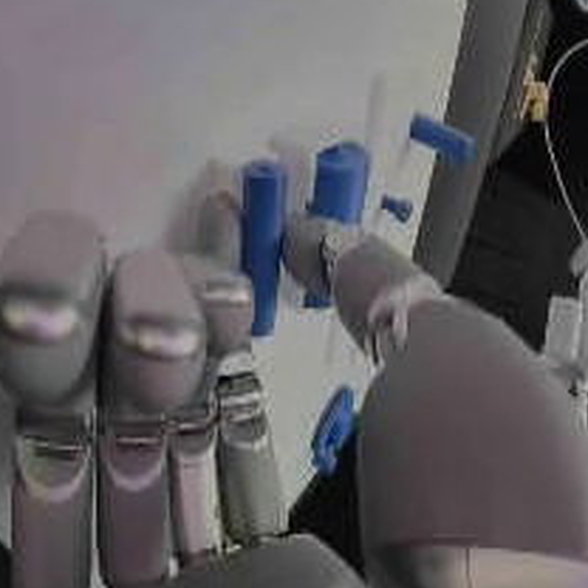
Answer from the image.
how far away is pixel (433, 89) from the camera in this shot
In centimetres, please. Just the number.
26.1
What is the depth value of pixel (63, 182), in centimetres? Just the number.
8.6
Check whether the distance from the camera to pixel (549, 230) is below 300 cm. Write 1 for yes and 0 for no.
1
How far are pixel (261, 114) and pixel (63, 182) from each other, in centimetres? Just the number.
7.4
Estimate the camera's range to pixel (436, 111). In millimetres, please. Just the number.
285
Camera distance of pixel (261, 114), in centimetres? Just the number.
13.4
